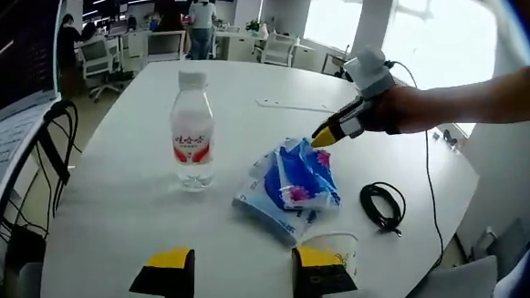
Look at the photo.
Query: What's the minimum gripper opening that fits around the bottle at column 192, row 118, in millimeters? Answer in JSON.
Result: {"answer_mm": 48}
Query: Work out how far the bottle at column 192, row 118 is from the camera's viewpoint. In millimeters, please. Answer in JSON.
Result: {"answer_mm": 200}
